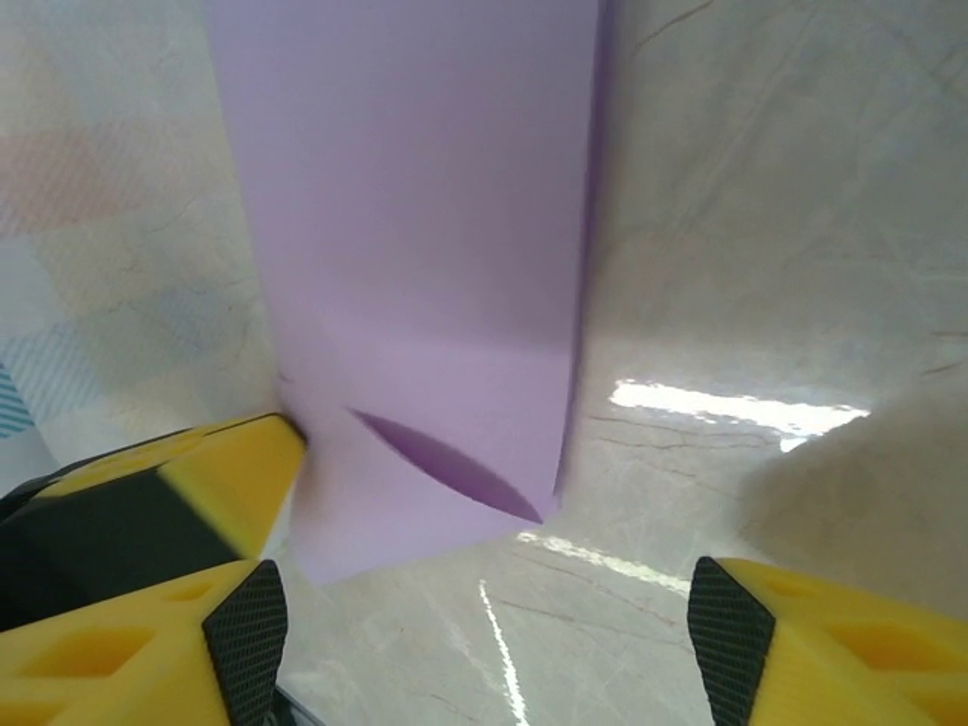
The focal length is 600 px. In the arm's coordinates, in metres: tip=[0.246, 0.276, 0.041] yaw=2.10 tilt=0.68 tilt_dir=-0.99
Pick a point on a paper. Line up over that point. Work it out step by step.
Paper: pixel (409, 135)
Where the gripper would land: (591, 482)
Gap right in the picture ≈ -0.042 m
Gap up in the picture ≈ 0.061 m
Picture right, in the arm's axes = (cos(yaw), sin(yaw)) = (cos(2.10), sin(2.10)) = (-0.505, 0.863)
Picture up, in the arm's axes = (-sin(yaw), cos(yaw)) = (-0.863, -0.505)
Move = gap right · picture right + gap up · picture up = -0.042 · (-0.505, 0.863) + 0.061 · (-0.863, -0.505) = (-0.031, -0.067) m
Goal = tip + move = (0.246, 0.276) + (-0.031, -0.067) = (0.215, 0.209) m
Length of the move = √((-0.031)² + (-0.067)²) = 0.074 m
Lined up before the move (within 0.02 m)? 0.074 ≥ 0.02, so no
